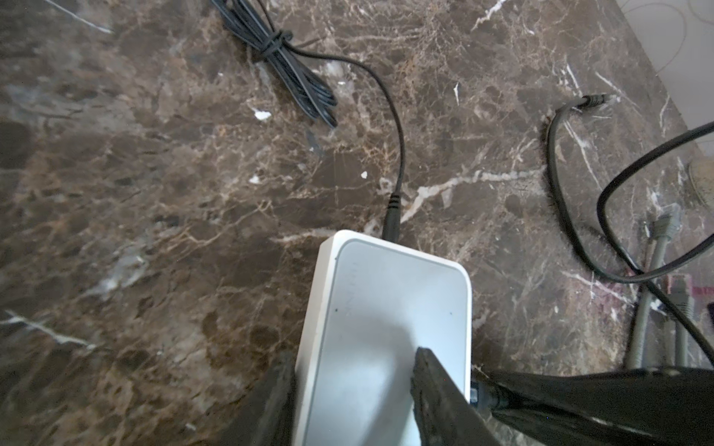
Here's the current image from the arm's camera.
> What distance is there between the switch at column 386, row 301 and the surface at column 450, row 64?
(A) 5 cm (B) 12 cm (C) 17 cm (D) 8 cm
(C)
> Looking at this photo, what's the depth of the switch at column 386, row 301?
(A) 10 cm (B) 17 cm
(A)
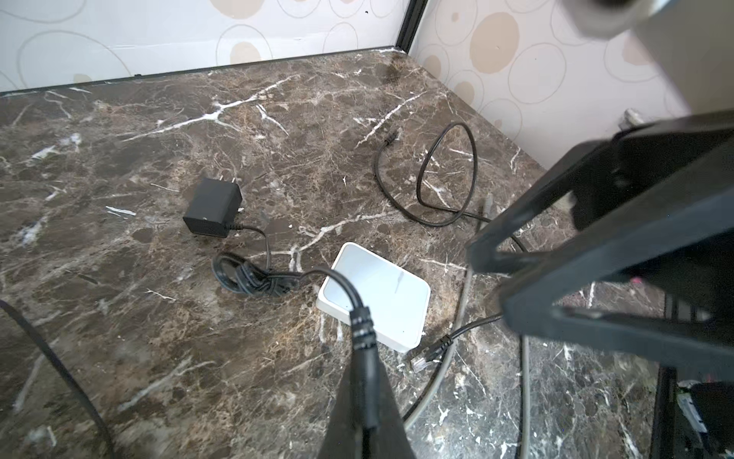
> What distance is there between the adapter at column 212, row 207 and the plug at column 359, row 324?
(A) 23 cm (B) 77 cm (C) 42 cm
(A)
> Looking at this photo, what's the depth of the adapter at column 212, row 207?
(A) 12 cm (B) 25 cm (C) 17 cm (D) 36 cm
(B)
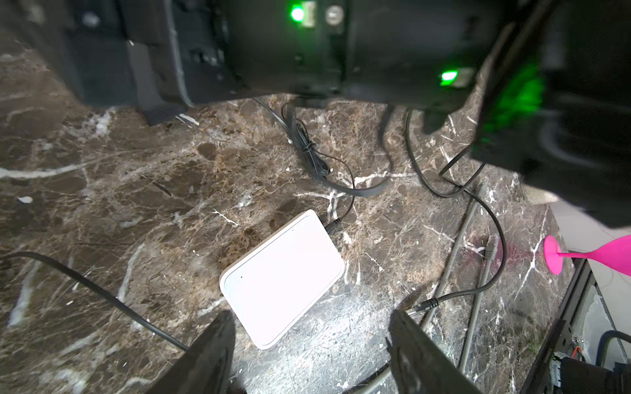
> What distance is there between the plug at column 332, row 227 and the switch at column 282, row 279?
(A) 11 cm (B) 8 cm
(B)
> Looking at this photo, what's the depth of the switch at column 282, row 279?
(A) 11 cm (B) 20 cm
(B)
